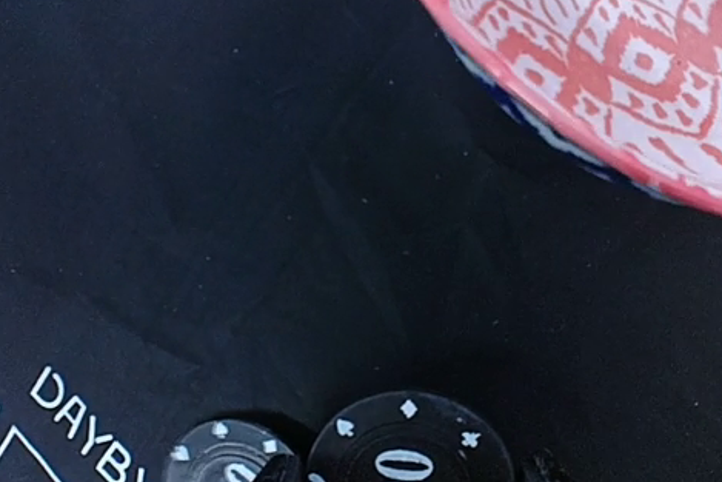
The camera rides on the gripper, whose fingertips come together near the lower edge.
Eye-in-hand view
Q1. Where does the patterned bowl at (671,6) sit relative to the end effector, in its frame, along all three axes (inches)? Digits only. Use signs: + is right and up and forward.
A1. 2.5, 3.3, 2.2

